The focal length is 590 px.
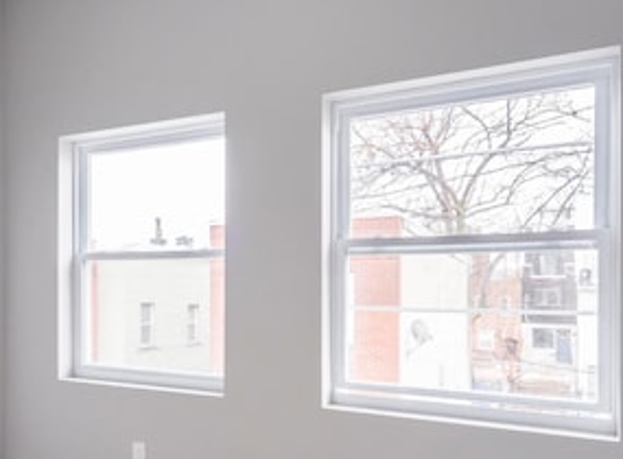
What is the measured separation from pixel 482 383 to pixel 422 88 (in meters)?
1.22

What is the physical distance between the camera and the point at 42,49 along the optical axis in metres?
3.35

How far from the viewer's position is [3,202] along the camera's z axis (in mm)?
3372

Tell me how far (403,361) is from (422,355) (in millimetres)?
90

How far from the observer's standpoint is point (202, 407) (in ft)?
8.93

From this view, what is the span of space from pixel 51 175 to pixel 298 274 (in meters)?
1.65

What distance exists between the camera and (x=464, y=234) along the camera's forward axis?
244cm

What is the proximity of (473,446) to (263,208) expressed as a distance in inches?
52.2

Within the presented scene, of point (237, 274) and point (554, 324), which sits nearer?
point (554, 324)

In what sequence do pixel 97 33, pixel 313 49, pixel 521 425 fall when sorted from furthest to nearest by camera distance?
pixel 97 33, pixel 313 49, pixel 521 425

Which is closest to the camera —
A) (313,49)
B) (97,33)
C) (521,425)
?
(521,425)

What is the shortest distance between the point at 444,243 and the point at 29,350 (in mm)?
2393

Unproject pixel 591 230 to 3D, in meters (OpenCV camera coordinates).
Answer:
(0.99, 0.03, 2.27)

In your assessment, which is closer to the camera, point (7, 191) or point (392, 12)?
point (392, 12)

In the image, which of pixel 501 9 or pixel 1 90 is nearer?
pixel 501 9

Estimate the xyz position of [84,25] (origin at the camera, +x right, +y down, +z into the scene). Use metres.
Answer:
(-1.26, -1.09, 3.25)

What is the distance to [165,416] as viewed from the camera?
2.80 meters

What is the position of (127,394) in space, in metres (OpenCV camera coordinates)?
(-0.97, 0.87, 2.91)

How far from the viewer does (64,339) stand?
320 centimetres

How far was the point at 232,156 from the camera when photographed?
110 inches

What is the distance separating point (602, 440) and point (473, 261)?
782mm

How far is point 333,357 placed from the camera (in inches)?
102

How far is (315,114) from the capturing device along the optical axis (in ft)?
8.69
